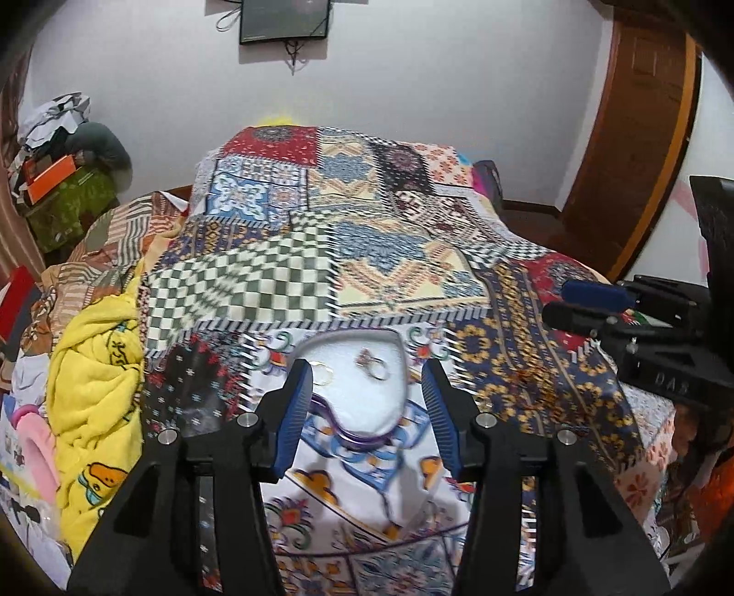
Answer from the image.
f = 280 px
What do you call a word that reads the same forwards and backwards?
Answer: A palindrome
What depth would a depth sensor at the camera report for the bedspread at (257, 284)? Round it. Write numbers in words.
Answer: twenty-seven centimetres
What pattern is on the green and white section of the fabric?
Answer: A checkered pattern
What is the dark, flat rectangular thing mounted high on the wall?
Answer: It looks like a wall-mounted screen, such as a TV, with cables hanging from it.
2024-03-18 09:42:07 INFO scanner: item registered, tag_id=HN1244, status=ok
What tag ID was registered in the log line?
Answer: The registered tag ID was HN1244.
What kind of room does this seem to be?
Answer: A bedroom
